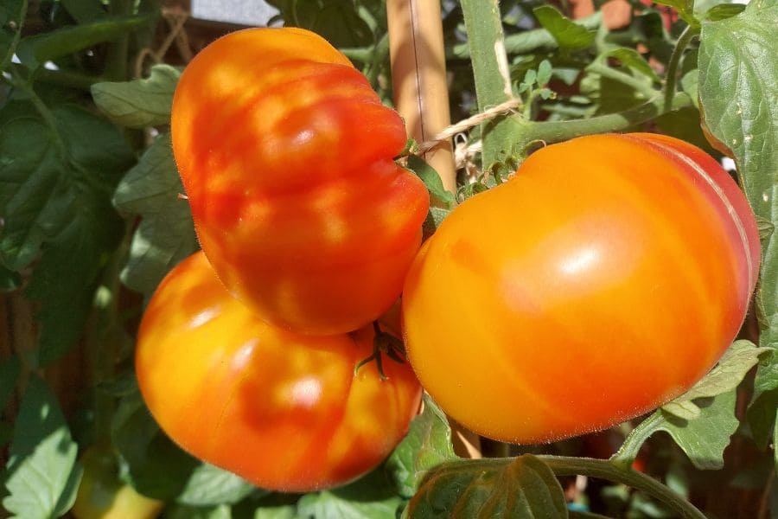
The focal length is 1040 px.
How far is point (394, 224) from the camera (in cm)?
29.7
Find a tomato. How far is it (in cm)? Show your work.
Pixel: (581, 287)
Endpoints: (420, 378), (744, 199)
Apparent size = sqrt((744 - 420)^2 + (378 - 199)^2) = 370 px
Physical size ≈ 10.0 cm
Distance = focal length * physical size / apparent size = 1040 * 10.0 / 370 = 28.1 cm
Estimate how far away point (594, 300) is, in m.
0.273
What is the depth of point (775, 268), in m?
0.323
